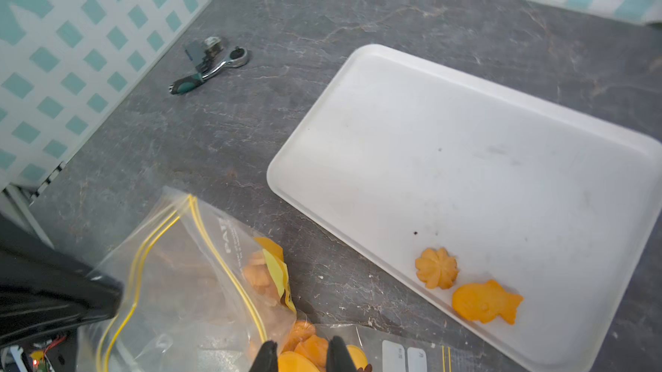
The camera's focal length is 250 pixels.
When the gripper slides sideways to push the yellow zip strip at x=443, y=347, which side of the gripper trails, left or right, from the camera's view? left
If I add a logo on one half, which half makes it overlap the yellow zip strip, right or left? right
